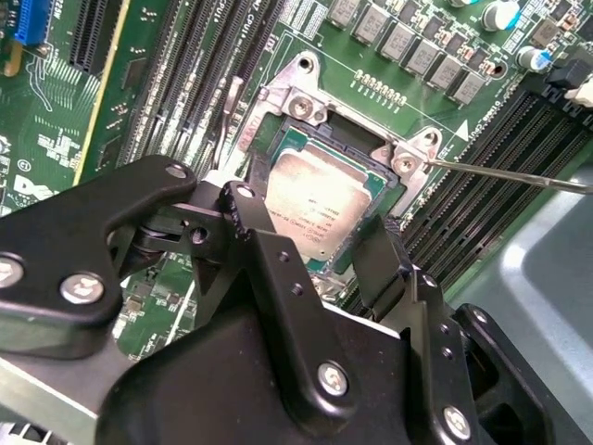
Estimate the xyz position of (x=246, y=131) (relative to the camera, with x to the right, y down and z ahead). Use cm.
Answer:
(-1.9, -3.4, 14.1)

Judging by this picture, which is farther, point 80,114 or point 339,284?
point 339,284

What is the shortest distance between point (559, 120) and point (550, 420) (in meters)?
0.107

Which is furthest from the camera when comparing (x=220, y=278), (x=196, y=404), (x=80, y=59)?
(x=80, y=59)

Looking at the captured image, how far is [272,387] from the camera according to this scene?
6.3cm

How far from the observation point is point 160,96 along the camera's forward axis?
5.20 inches

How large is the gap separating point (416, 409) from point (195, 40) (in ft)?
0.412

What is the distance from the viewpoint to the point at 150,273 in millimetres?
175

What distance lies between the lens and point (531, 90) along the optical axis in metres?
0.126

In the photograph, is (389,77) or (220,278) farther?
(389,77)

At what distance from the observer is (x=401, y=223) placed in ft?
0.530

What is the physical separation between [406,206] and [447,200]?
0.057 ft

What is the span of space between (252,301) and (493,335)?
76 mm

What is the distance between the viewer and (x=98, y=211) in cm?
7.8

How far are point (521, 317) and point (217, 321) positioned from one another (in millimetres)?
133

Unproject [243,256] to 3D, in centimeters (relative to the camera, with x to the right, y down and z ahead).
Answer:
(-1.3, 0.9, 9.0)

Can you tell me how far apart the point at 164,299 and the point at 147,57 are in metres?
0.114

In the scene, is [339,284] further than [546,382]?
Yes

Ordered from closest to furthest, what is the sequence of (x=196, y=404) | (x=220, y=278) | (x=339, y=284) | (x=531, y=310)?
1. (x=196, y=404)
2. (x=220, y=278)
3. (x=531, y=310)
4. (x=339, y=284)

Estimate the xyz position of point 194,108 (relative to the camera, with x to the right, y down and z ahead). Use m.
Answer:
(-0.037, -0.042, 0.135)

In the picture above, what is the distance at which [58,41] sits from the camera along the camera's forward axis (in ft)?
0.411

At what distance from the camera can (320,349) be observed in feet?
0.217

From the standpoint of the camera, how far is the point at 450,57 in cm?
12.3
